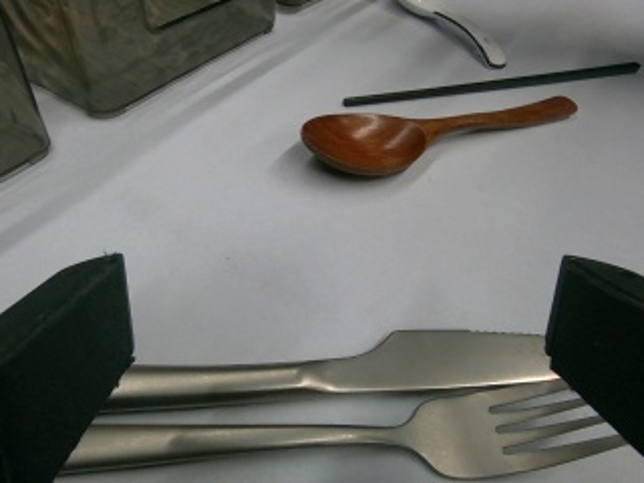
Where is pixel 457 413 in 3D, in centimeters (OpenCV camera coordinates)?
(4.0, 5.1, 13.2)

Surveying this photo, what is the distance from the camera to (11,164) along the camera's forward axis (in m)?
0.170

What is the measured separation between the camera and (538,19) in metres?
0.375

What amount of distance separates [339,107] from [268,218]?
0.095 m

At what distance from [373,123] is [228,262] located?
10.0 centimetres

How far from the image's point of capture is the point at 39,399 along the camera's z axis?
61 mm

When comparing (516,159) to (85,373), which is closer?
(85,373)

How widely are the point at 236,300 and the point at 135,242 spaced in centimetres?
4.6

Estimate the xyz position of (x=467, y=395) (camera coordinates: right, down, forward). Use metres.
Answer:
(0.045, 0.047, 0.136)

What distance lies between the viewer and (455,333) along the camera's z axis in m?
0.149

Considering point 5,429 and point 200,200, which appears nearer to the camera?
point 5,429

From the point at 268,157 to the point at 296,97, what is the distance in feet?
0.187

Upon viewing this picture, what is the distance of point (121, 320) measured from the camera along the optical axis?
0.081 meters

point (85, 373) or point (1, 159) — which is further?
point (1, 159)

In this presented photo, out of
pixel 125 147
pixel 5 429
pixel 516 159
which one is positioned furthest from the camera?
pixel 516 159

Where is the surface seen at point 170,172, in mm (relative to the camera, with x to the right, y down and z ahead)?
(-67, -30, 188)

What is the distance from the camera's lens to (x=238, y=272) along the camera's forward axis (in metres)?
0.158

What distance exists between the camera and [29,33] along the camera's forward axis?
188mm

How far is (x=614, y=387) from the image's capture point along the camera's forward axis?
7.4cm

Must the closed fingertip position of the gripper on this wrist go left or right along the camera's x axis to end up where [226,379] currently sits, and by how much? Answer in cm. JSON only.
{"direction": "left", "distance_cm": 3.2}

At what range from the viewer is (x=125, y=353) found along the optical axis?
8.3 cm

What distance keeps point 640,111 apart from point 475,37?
0.115m

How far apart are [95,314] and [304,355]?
0.079m

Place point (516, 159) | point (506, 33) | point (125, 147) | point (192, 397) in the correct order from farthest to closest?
1. point (506, 33)
2. point (516, 159)
3. point (125, 147)
4. point (192, 397)

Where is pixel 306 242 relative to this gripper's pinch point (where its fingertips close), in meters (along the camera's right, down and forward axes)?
(-0.010, -0.007, 0.059)

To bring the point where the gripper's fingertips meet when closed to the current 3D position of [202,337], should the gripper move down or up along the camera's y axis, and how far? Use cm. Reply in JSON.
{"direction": "down", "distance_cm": 2.3}

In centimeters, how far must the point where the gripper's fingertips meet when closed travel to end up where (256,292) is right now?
4.9
